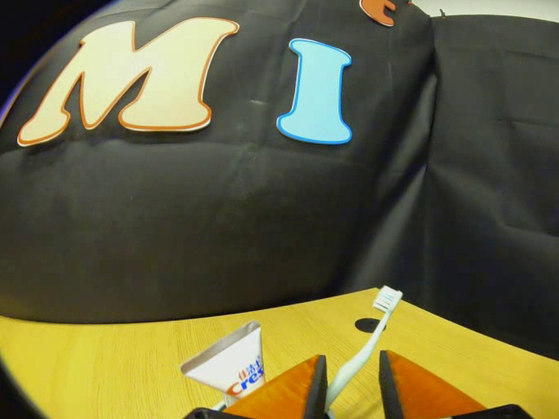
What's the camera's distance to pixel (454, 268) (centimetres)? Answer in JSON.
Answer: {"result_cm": 58.5}
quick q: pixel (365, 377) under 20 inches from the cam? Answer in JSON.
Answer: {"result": true}
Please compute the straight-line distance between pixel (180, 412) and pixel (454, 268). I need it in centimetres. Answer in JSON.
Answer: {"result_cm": 73.6}
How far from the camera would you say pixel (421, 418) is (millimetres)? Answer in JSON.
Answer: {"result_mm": 48}
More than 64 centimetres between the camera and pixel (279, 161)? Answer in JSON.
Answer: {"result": false}
